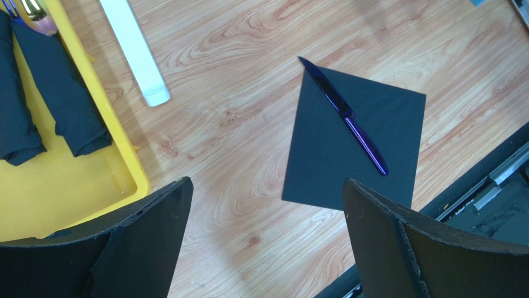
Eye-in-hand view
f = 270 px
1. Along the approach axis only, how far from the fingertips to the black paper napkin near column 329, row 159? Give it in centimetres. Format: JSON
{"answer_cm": 15.9}
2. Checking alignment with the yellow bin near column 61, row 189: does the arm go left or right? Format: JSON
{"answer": "left"}
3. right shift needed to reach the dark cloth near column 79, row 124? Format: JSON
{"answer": false}
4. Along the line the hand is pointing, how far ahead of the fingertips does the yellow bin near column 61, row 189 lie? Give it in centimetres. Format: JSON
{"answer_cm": 9.1}
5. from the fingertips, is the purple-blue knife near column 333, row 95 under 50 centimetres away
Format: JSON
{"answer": true}
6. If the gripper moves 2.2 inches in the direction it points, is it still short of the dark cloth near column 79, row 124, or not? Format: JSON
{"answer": true}
